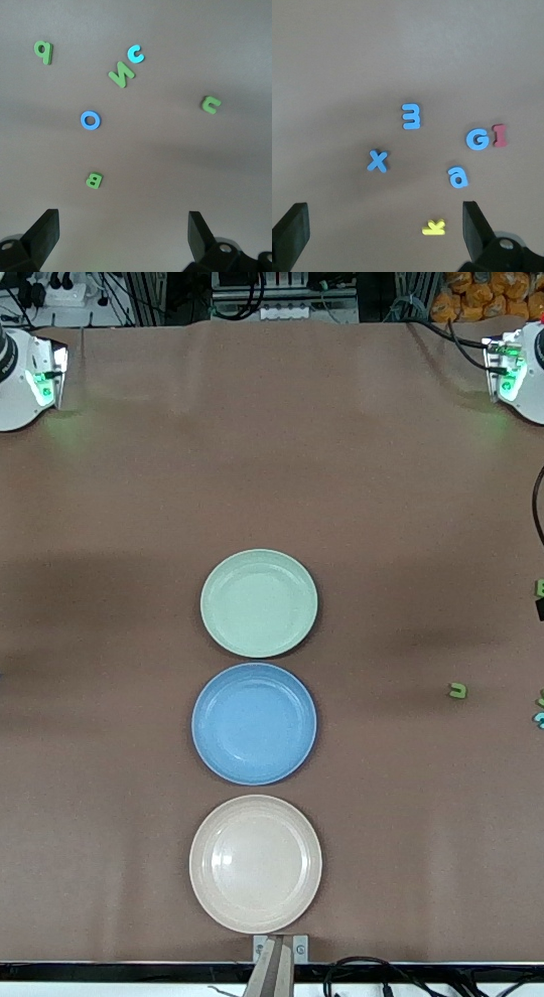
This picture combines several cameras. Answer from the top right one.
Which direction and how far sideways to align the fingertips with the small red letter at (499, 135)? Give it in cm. Right: 15 centimetres
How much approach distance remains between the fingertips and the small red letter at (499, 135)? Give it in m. Approximately 0.22 metres
